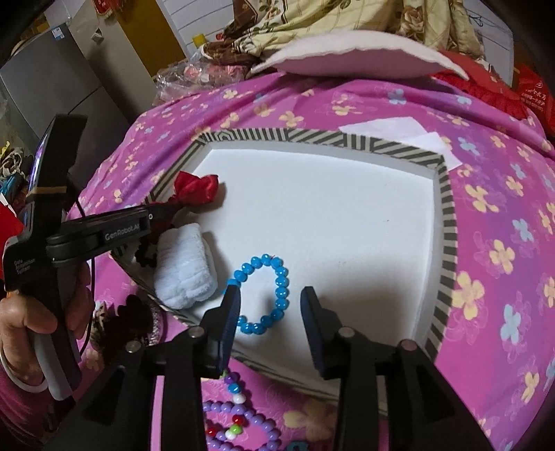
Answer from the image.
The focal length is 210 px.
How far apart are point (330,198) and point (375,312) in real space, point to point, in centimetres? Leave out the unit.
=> 11.5
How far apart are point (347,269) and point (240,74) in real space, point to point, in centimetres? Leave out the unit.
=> 77.1
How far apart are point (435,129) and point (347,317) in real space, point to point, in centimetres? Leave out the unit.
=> 30.5
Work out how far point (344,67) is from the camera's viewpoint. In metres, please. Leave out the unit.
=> 0.289
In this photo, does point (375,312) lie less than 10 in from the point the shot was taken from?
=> yes
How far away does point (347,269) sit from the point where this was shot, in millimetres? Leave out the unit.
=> 161
